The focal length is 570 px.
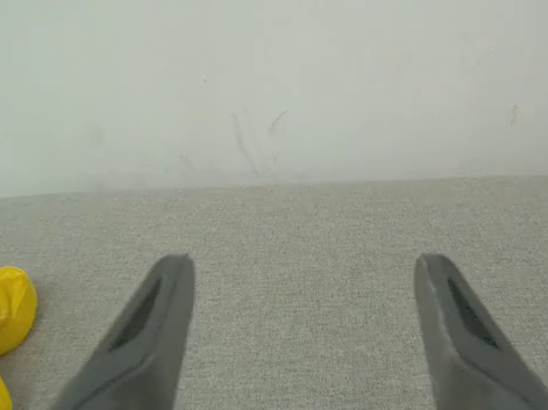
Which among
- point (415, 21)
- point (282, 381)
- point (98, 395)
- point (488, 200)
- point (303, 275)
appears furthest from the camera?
point (415, 21)

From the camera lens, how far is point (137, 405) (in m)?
0.078

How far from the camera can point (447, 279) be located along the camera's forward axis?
0.092 m

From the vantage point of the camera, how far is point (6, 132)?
566 mm

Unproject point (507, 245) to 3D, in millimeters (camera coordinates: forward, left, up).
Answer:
(338, -141, -25)

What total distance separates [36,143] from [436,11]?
39.2 cm

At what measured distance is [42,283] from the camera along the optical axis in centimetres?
35.7

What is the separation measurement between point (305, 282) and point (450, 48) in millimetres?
273

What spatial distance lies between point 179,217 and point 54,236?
3.34 inches

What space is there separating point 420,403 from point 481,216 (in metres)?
0.166

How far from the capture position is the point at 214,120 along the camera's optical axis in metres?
0.541

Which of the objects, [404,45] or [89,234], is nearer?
[89,234]

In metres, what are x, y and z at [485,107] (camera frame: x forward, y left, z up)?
(0.509, -0.193, 0.089)

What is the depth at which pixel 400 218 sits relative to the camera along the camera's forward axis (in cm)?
37.8

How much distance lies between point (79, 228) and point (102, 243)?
33mm

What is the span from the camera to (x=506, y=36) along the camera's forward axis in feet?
1.538

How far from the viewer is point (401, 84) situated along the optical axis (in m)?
0.503

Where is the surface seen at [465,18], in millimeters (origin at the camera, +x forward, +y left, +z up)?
(464, -160, 157)

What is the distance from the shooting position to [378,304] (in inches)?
11.85

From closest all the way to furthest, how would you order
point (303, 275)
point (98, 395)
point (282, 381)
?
point (98, 395) < point (282, 381) < point (303, 275)

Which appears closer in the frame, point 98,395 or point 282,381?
point 98,395

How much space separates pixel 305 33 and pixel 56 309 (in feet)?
0.970

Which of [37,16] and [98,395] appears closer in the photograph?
[98,395]
